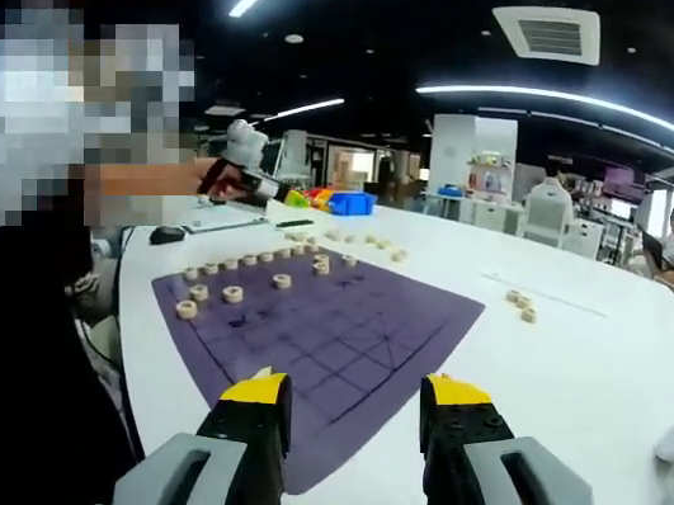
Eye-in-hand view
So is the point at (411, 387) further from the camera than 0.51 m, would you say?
no
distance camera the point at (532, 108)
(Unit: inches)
134.0 in, roughly.
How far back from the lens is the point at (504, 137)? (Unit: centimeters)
It's roughly 320.5 cm from the lens.
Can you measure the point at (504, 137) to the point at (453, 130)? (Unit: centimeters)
About 175.6 cm, straight-line.
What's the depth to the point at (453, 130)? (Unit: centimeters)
Close to 476.3 cm.
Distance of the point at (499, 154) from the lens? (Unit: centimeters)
Its depth is about 326.9 cm.
